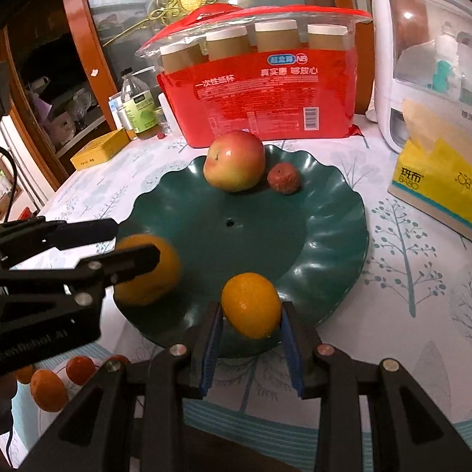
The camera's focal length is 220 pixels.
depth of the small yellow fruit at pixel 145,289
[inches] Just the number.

5.7

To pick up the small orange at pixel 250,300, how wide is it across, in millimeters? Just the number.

29

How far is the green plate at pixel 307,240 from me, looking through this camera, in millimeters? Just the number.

187

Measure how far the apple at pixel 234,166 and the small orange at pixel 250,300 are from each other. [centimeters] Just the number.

14.2

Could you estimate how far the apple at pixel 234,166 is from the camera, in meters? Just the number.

0.202

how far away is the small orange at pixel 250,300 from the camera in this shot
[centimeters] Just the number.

10.8

